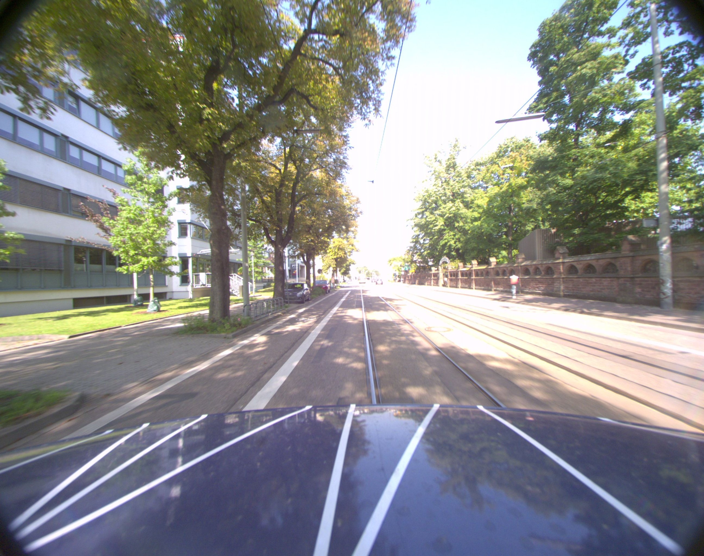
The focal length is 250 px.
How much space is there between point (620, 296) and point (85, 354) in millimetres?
18565

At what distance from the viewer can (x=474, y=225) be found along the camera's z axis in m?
26.6

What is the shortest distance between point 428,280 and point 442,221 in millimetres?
10579

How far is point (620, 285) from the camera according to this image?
34.5 feet

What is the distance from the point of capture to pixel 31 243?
12.8 meters

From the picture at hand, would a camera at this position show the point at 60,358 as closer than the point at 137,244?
Yes

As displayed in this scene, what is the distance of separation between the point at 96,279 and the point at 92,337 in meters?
11.3

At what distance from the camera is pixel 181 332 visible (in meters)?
8.40

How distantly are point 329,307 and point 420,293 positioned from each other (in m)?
11.3

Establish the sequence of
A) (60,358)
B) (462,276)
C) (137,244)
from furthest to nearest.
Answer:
1. (462,276)
2. (137,244)
3. (60,358)

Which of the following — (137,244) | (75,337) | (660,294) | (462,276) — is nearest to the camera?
(75,337)

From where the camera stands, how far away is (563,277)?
13.5 meters

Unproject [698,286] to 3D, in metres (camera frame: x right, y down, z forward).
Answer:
(11.40, 0.20, 8.17)

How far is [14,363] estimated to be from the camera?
5.58 m

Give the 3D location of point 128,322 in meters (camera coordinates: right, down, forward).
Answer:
(-9.40, 1.74, 10.34)

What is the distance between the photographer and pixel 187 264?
22107 millimetres

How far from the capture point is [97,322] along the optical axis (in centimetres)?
1057

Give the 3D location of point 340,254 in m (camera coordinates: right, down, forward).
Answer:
(-2.09, -4.29, 40.77)

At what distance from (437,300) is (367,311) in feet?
20.7

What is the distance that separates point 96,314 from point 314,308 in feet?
36.7

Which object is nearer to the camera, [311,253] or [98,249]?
[98,249]

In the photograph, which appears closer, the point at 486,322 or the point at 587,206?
the point at 486,322

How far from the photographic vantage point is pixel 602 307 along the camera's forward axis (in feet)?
33.8
